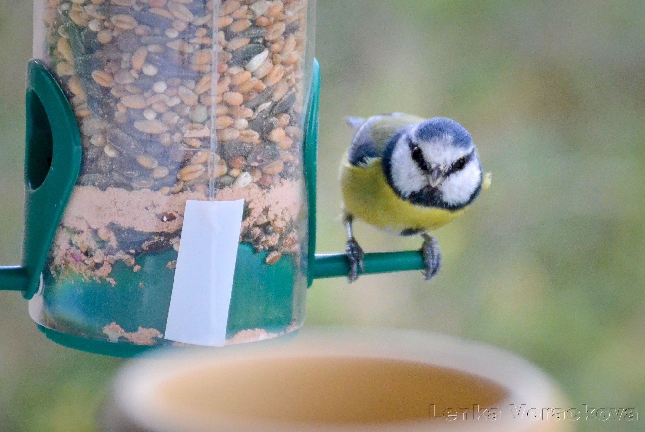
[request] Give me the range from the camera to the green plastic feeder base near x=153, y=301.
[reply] about 27.5 cm
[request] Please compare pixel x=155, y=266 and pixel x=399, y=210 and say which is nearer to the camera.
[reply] pixel x=155, y=266
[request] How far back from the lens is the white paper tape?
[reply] about 27.4 cm
